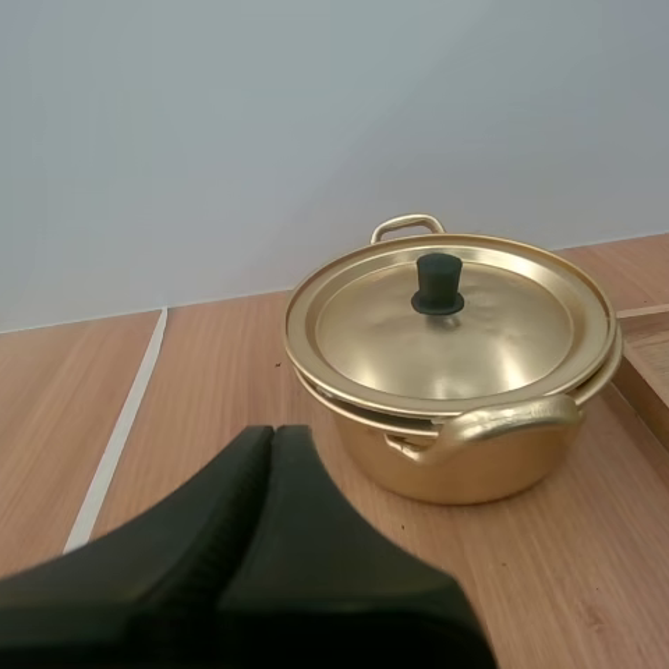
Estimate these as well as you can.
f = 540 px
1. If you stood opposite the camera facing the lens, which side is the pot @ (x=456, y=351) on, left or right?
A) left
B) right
A
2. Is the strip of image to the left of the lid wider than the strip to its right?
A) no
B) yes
B
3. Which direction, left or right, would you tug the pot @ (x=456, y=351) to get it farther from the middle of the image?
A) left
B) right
B
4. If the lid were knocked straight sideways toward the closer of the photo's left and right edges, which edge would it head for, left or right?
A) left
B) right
B
